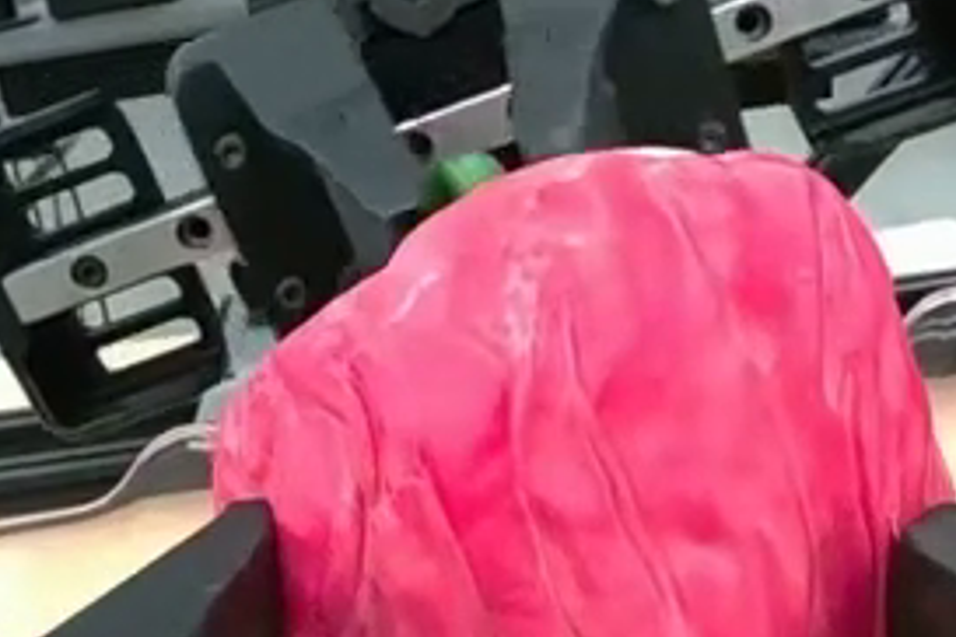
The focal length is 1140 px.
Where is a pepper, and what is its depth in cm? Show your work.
Position in the image: (576, 547)
Edges: (281, 556), (887, 556)
Span in pixels = 887 - 281 = 606 px
Real span ≈ 5.3 cm
Depth = focal length · real span / span in pixels = 1140 · 5.3 / 606 = 10.0 cm
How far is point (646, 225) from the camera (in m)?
0.10
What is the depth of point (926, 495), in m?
0.10
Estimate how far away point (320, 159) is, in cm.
15.1
